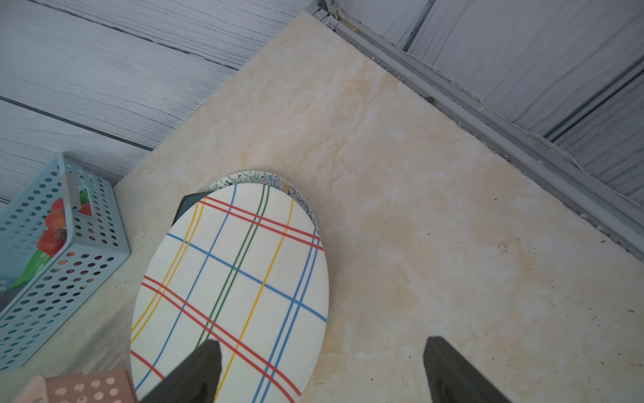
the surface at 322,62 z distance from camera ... 14 inches
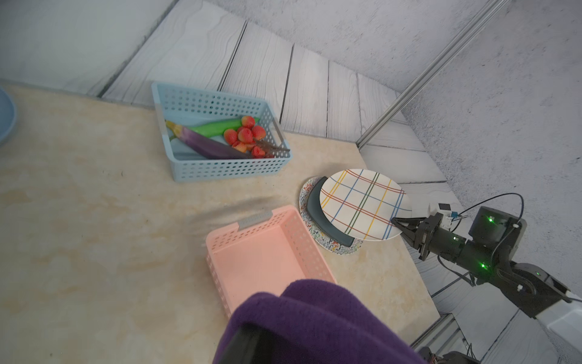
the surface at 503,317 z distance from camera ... 25 inches
